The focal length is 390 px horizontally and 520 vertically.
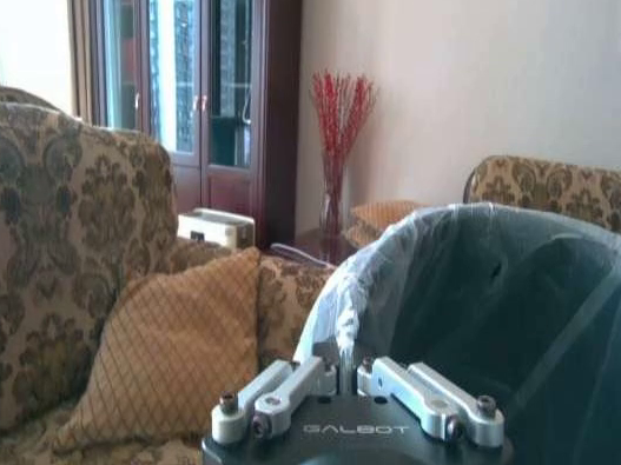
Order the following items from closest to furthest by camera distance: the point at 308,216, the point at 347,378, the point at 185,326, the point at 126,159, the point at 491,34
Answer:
the point at 347,378, the point at 185,326, the point at 126,159, the point at 491,34, the point at 308,216

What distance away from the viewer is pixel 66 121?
3.494 feet

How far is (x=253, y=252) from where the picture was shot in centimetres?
118.6

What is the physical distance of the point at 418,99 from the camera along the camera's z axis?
2.252 meters

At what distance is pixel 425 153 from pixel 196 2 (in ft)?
5.103

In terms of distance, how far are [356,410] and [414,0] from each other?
2.399 m

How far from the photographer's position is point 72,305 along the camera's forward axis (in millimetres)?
1020

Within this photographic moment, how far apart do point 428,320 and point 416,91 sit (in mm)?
2148

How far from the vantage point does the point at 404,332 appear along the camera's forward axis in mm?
280

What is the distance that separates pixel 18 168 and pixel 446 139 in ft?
6.505

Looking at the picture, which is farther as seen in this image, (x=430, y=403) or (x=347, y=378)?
(x=347, y=378)

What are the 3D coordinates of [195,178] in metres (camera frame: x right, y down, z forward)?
(-0.751, -0.268, 2.511)

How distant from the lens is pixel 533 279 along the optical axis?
0.280 metres

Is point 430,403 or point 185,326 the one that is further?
point 185,326

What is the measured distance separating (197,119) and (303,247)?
37.72 inches

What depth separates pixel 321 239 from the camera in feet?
7.438

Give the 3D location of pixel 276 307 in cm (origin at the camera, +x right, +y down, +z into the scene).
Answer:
(-9.7, 15.8, 109.1)

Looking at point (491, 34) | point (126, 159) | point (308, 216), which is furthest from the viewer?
point (308, 216)

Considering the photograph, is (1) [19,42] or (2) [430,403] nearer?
(2) [430,403]

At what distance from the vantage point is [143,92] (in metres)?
2.597

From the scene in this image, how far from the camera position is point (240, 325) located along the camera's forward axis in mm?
1034

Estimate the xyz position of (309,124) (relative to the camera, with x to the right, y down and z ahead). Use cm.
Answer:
(-0.8, -55.2, 257.7)

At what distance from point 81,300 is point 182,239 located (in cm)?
38.0
